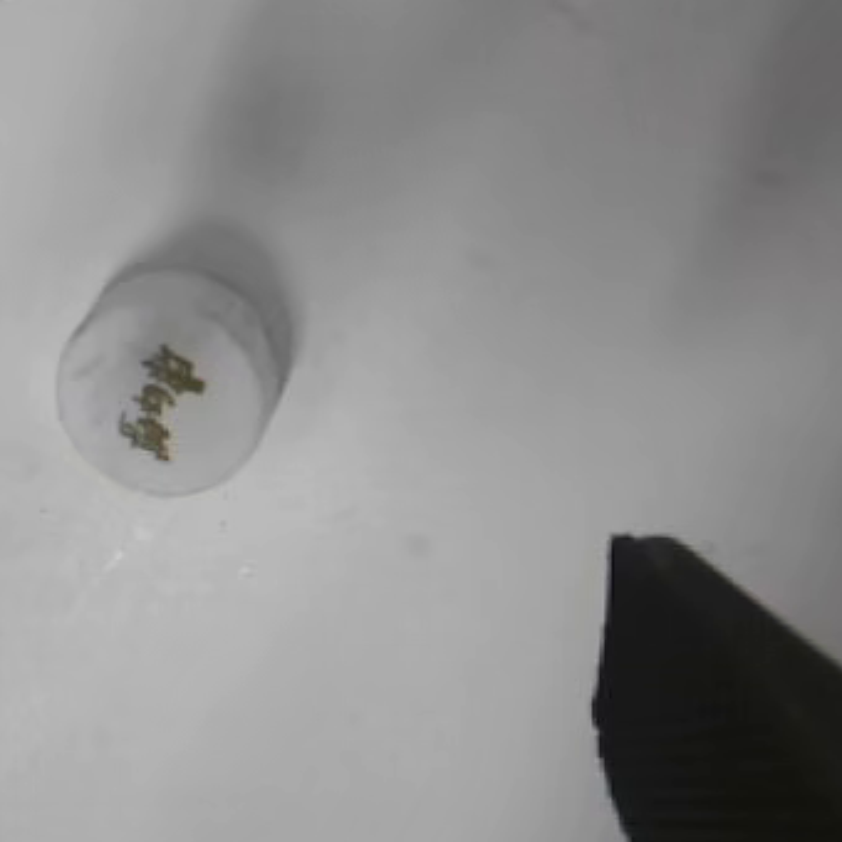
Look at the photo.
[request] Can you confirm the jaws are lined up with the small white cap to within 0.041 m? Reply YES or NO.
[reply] YES
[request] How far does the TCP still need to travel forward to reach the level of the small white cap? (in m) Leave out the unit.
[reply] 0.048
